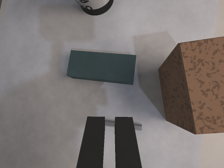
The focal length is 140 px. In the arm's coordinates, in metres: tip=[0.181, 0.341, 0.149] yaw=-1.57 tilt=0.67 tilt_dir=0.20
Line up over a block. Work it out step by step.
Block: pixel (102, 67)
Where the gripper would land, going straight down: (120, 112)
Gap right in the picture ≈ -0.023 m
Gap up in the picture ≈ 0.063 m
Picture right, in the arm's axes = (cos(yaw), sin(yaw)) = (cos(-1.57), sin(-1.57)) = (0.001, -1.000)
Picture up, in the arm's axes = (-sin(yaw), cos(yaw)) = (1.000, 0.001)
Move = gap right · picture right + gap up · picture up = -0.023 · (0.001, -1.000) + 0.063 · (1.000, 0.001) = (0.063, 0.023) m
Goal = tip + move = (0.181, 0.341) + (0.063, 0.023) = (0.244, 0.364) m
Distance to move = √(0.063² + 0.023²) = 0.067 m
Lined up before moving (within 0.02 m)? 0.067 ≥ 0.02, so no
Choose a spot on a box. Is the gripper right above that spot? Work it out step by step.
Box: pixel (194, 85)
Where the gripper would land, going straight down: (120, 112)
Gap right in the picture ≈ 0.066 m
Gap up in the picture ≈ 0.027 m
Picture right, in the arm's axes = (cos(yaw), sin(yaw)) = (cos(-1.57), sin(-1.57)) = (0.001, -1.000)
Picture up, in the arm's axes = (-sin(yaw), cos(yaw)) = (1.000, 0.001)
Move = gap right · picture right + gap up · picture up = 0.066 · (0.001, -1.000) + 0.027 · (1.000, 0.001) = (0.027, -0.066) m
Goal = tip + move = (0.181, 0.341) + (0.027, -0.066) = (0.208, 0.275) m
Distance to move = √(0.027² + (-0.066)²) = 0.071 m
Lined up (within 0.02 m)? 0.071 ≥ 0.02, so no
